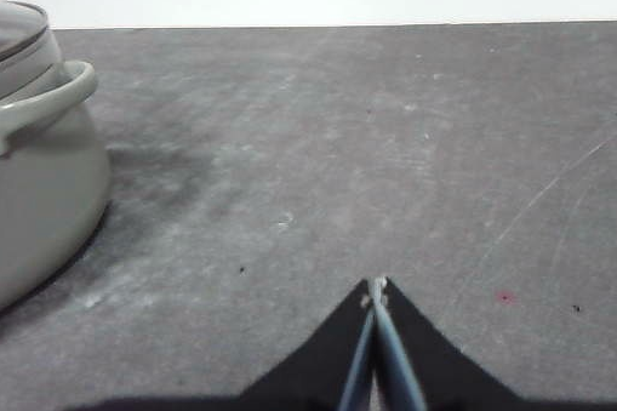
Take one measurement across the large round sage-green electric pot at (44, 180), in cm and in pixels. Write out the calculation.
Actual size ≈ 16.3 cm
Opposite edges: (43, 13), (43, 279)
Size in the image = 279 − 13 = 266 px
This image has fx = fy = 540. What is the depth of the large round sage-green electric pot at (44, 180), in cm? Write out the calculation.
Depth = focal length × actual size ÷ size in the image = 540 × 16.3 ÷ 266 = 33.1 cm
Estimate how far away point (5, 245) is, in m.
0.291
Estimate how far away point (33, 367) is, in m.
0.284
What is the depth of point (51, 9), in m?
0.867
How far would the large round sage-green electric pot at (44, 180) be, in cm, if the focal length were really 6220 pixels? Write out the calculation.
Depth = focal length × actual size ÷ size in the image = 6220 × 16.3 ÷ 266 = 381.2 cm
